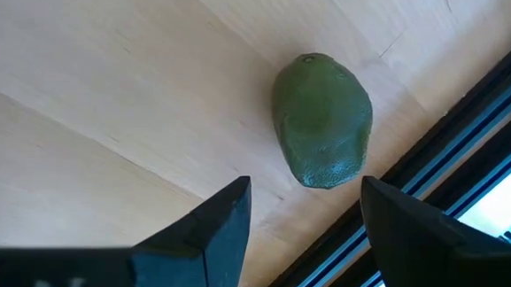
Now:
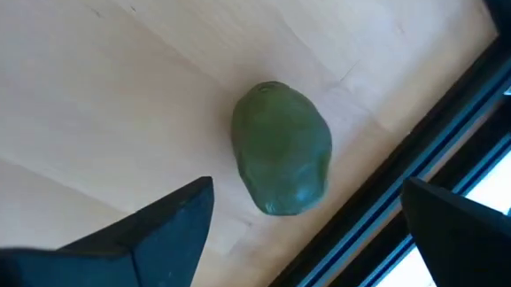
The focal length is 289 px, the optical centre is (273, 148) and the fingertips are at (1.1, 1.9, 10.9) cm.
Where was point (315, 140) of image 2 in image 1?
[356, 113]
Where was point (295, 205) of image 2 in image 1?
[331, 178]
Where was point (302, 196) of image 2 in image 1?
[339, 169]
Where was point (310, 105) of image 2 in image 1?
[352, 78]
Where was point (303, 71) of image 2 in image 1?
[344, 45]
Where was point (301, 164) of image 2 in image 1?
[340, 136]
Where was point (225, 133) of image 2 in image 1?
[264, 106]
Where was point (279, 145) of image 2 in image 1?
[320, 117]
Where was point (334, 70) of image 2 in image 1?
[375, 44]
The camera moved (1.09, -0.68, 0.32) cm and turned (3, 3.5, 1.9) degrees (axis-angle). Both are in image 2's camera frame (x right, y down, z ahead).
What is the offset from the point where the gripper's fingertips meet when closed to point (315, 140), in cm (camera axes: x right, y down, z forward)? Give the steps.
Match in image 1: (356, 113)
Lens distortion: small
With the camera's turn undone = (356, 113) rotated by (-3, -3.5, -1.9) degrees = (336, 126)
Disparity in x = 336 - 315 = 21 px
Pixels from centre = 336 - 273 = 63 px
Depth = (focal length · move right - pixels from centre · move ahead) / disparity = (289 · 1.09 - 63 · 0.32) / 21 = (315.01 - 20.16) / 21 = 294.85 / 21 = 14.0 cm
Right of the camera = (x - centre x) · depth / focal length = (315 - 273) · 14.0 / 289 = 2.0 cm
Down from the camera = (y - centre y) · depth / focal length = (140 - 148) · 14.0 / 289 = -0.4 cm
Offset = (right, down, depth) - fingertips = (2.0, -0.4, 14.0) - (1.1, 1.9, 10.9) = (0.9, -2.3, 3.1) cm
Between the fingers? no
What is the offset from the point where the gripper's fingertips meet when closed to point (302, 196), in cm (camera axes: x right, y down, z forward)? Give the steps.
Match in image 1: (339, 169)
Lens distortion: small
With the camera's turn undone = (339, 169) rotated by (-3, -3.5, -1.9) degrees = (322, 182)
Disparity in x = 322 - 302 = 20 px
Pixels from centre = 322 - 273 = 49 px
Depth = (focal length · move right - pixels from centre · move ahead) / disparity = (289 · 1.09 - 49 · 0.32) / 20 = (315.01 - 15.68) / 20 = 299.33 / 20 = 15.0 cm
Right of the camera = (x - centre x) · depth / focal length = (302 - 273) · 15.0 / 289 = 1.5 cm
Down from the camera = (y - centre y) · depth / focal length = (196 - 148) · 15.0 / 289 = 2.5 cm
Offset = (right, down, depth) - fingertips = (1.5, 2.5, 15.0) - (1.1, 1.9, 10.9) = (0.4, 0.6, 4.1) cm
Between the fingers? no
